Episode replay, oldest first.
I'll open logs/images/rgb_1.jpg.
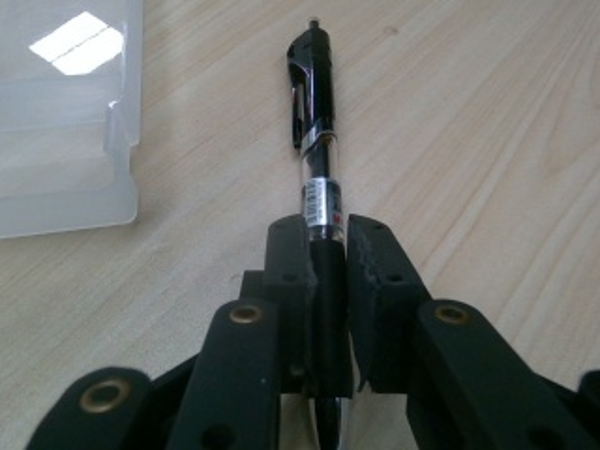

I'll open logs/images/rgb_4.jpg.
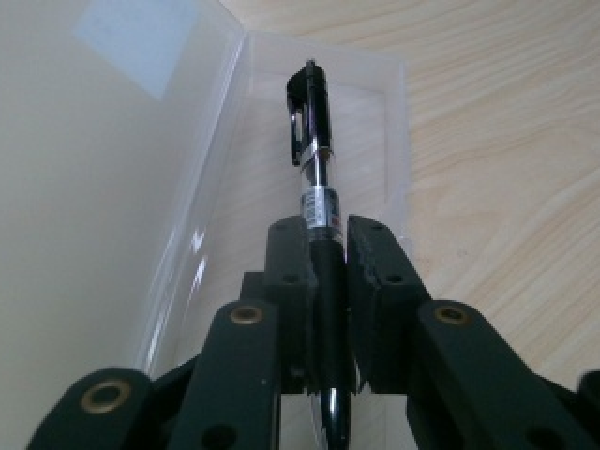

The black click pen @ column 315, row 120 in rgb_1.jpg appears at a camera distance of 5 inches.
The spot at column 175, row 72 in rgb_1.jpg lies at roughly 6 inches from the camera.
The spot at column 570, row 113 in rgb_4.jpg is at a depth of 8 inches.
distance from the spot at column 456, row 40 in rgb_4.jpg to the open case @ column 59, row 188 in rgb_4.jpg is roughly 9 inches
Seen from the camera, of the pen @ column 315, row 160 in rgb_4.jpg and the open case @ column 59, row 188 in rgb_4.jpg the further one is the pen.
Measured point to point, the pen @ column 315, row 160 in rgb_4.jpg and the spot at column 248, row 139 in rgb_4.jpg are 2 inches apart.
